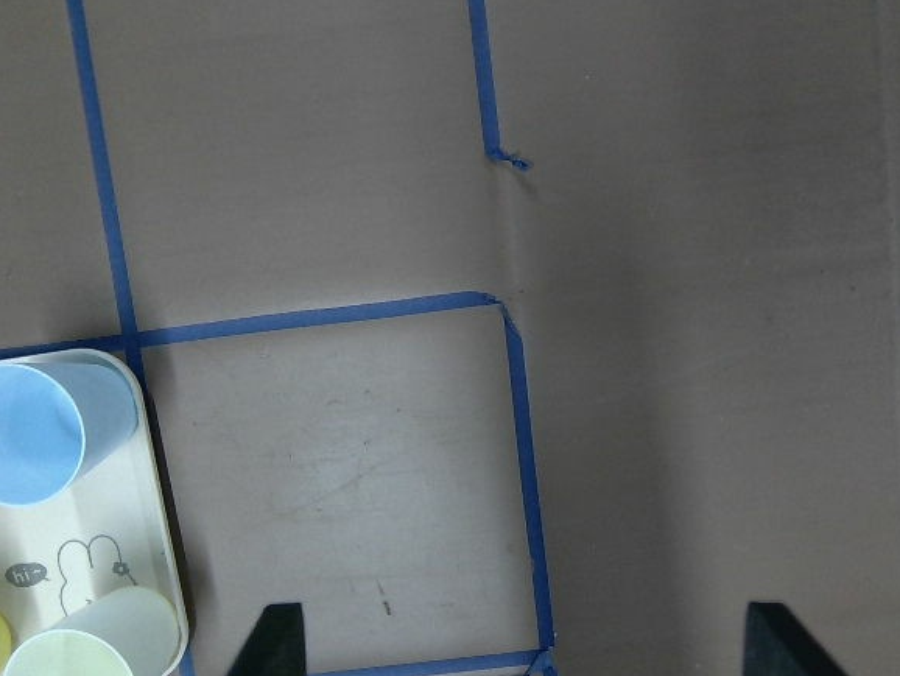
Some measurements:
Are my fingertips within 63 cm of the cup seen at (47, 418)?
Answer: Yes.
